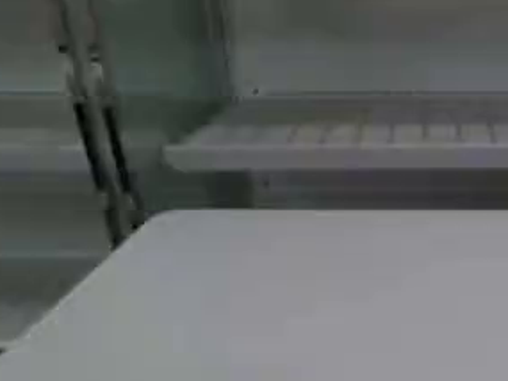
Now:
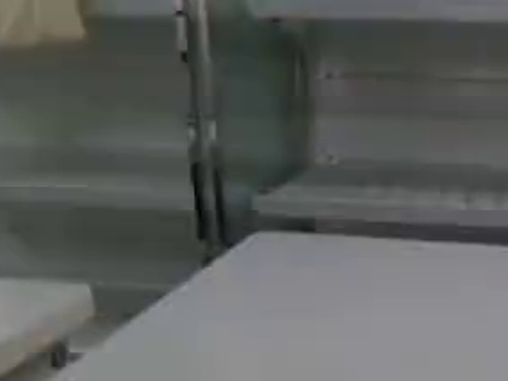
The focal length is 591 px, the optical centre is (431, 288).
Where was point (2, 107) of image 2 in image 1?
out of view
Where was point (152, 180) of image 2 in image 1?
[36, 132]
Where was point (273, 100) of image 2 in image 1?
[176, 23]
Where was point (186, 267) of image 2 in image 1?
[100, 229]
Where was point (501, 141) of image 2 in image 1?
[455, 61]
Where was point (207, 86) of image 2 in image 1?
[80, 9]
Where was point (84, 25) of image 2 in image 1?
out of view
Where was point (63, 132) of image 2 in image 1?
out of view
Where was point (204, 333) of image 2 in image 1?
out of view
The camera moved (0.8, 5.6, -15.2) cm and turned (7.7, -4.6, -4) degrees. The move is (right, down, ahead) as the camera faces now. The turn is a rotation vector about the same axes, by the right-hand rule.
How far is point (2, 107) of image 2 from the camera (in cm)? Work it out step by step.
Same point in image 1: out of view, so can't triangulate
Depth by eye: about 150.5 cm
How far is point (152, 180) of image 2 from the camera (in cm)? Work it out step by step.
Same point in image 1: (36, 132)
Lens distortion: too large to triangulate
Depth by eye: about 123.7 cm
